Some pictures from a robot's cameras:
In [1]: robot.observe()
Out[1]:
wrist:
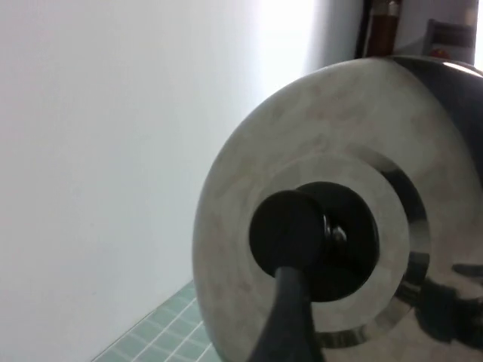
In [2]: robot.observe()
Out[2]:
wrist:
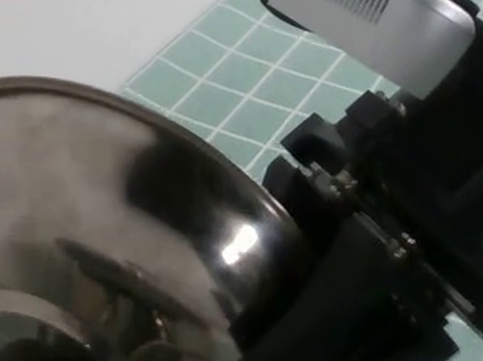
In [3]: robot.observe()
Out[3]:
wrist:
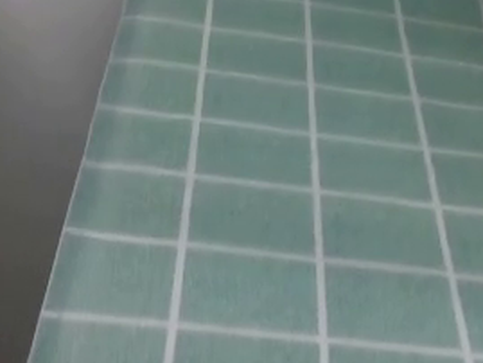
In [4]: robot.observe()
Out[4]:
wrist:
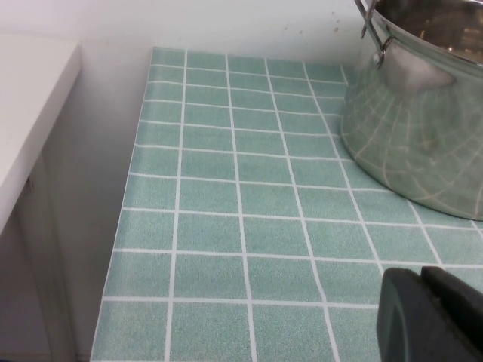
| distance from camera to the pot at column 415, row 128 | 0.360 m |
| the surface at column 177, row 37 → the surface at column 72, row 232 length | 0.359 m |
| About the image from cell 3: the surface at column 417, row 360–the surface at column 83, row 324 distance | 0.109 m |
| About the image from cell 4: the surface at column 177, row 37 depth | 0.551 m |
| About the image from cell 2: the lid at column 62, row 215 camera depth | 0.347 m |
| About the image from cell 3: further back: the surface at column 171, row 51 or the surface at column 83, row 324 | the surface at column 171, row 51 |
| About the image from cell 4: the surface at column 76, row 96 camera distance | 0.582 m |
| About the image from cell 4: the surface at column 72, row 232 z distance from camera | 0.722 m |
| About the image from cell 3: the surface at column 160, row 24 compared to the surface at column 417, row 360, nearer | the surface at column 417, row 360 |
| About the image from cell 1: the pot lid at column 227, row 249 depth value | 0.179 m |
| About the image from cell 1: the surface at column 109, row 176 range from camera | 0.608 m |
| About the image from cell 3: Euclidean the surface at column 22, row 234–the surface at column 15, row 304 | 0.057 m |
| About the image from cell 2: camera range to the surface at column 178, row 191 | 0.333 m |
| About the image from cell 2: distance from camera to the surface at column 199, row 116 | 0.740 m |
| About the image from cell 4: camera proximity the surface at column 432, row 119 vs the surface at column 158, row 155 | the surface at column 432, row 119 |
